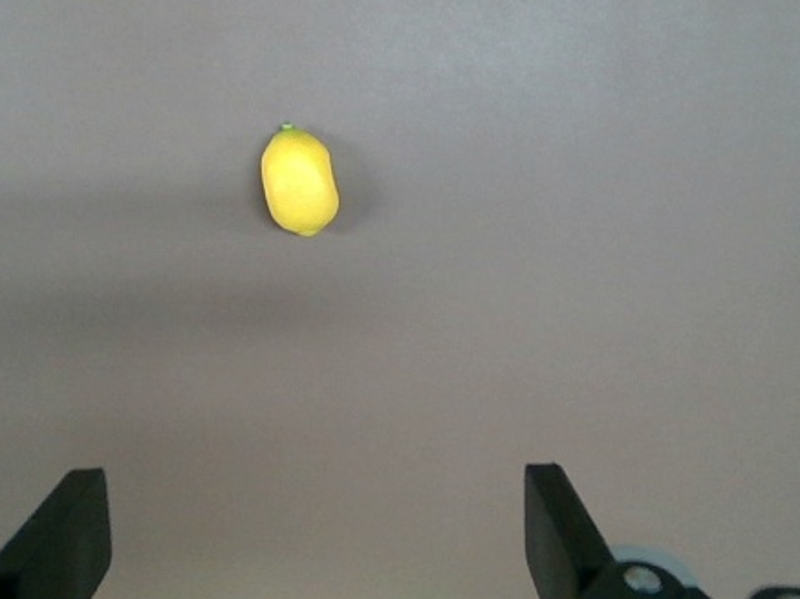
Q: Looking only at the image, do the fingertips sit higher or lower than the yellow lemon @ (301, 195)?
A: Lower.
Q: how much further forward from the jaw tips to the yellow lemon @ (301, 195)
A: 0.395 meters.
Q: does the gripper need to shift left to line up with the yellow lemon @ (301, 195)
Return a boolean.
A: True
